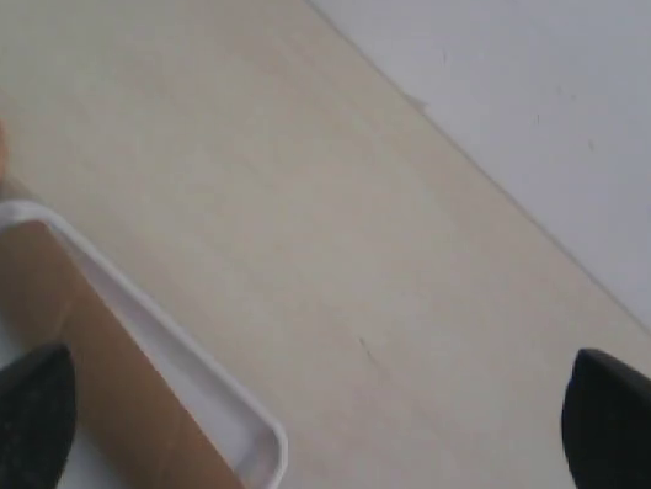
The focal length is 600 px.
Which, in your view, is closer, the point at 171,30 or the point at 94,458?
the point at 94,458

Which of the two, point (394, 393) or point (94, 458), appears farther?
point (394, 393)

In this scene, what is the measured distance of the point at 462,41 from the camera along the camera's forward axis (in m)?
0.513

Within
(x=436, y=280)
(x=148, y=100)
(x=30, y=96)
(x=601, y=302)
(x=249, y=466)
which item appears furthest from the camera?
(x=601, y=302)

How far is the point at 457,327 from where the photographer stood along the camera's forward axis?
0.518 m

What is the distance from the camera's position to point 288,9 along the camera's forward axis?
0.571 meters

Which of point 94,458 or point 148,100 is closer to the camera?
point 94,458

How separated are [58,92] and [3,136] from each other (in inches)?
2.33

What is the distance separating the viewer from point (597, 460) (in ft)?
0.362

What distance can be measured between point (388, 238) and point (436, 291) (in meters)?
0.061

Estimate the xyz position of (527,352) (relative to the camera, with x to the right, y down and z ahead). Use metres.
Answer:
(0.178, 0.096, 0.540)

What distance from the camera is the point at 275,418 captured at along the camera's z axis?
1.394 feet

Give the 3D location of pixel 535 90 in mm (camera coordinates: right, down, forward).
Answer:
(175, -128, 502)

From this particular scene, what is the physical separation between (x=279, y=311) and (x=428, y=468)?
0.533 feet

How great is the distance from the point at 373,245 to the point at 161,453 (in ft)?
0.808

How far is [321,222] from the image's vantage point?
0.499 m

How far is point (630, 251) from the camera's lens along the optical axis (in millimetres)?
555

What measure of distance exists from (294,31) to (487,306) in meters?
0.308

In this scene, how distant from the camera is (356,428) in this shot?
44.8 cm

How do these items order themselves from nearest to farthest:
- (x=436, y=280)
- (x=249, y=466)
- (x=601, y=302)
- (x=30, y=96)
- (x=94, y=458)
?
(x=94, y=458)
(x=249, y=466)
(x=30, y=96)
(x=436, y=280)
(x=601, y=302)

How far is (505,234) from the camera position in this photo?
581 mm

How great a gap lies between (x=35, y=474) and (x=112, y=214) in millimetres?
345

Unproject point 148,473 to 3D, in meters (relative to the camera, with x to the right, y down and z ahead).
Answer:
(-0.095, 0.123, 0.333)
